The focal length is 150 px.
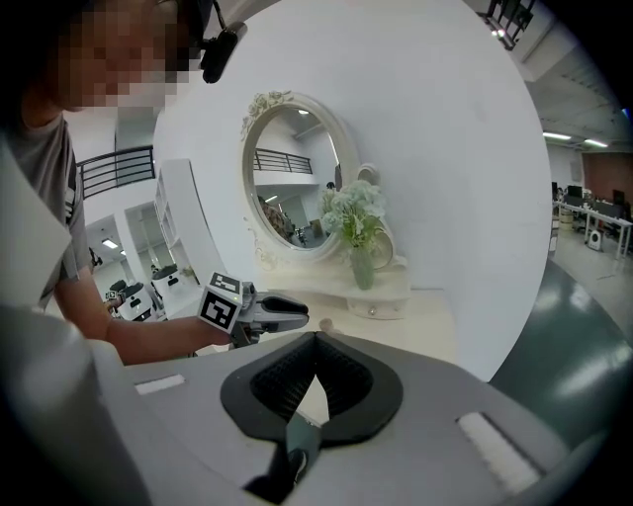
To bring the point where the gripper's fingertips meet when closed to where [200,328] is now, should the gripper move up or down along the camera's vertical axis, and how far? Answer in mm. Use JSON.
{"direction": "down", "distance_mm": 82}

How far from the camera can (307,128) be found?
421 millimetres

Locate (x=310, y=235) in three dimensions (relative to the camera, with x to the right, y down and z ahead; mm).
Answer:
(-27, -76, 600)

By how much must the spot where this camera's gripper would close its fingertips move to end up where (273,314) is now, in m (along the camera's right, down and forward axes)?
(-0.071, 0.056, 0.146)

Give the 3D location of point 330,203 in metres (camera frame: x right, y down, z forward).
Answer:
(0.030, -0.109, 0.304)

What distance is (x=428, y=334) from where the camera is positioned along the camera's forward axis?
0.29 m

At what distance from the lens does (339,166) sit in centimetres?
41.8

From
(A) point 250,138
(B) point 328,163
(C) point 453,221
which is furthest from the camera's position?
(A) point 250,138

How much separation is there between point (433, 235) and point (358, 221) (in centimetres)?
28.3

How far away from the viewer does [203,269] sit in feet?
3.49

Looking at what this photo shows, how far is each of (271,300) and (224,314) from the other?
0.11m

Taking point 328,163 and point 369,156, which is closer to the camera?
point 369,156

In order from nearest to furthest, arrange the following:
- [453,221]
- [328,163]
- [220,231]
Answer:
[453,221] < [328,163] < [220,231]

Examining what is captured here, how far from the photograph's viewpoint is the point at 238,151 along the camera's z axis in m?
0.56

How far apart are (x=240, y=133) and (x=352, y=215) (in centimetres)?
65.4

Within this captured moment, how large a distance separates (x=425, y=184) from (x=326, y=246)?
1.203ft

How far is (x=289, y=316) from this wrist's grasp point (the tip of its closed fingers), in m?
0.17

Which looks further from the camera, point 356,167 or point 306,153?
point 306,153

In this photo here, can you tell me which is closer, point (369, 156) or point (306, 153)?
point (369, 156)

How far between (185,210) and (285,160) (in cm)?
102.9

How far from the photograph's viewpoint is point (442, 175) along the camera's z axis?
301 millimetres

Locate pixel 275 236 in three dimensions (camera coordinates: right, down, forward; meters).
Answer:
(-0.196, -0.085, 0.694)

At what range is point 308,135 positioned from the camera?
17.01 inches

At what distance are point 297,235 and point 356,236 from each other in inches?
14.42

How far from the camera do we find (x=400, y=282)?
0.39m

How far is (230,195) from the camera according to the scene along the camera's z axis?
0.74m

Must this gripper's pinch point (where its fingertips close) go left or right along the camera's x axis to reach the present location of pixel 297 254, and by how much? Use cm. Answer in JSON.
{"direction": "left", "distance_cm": 7.7}
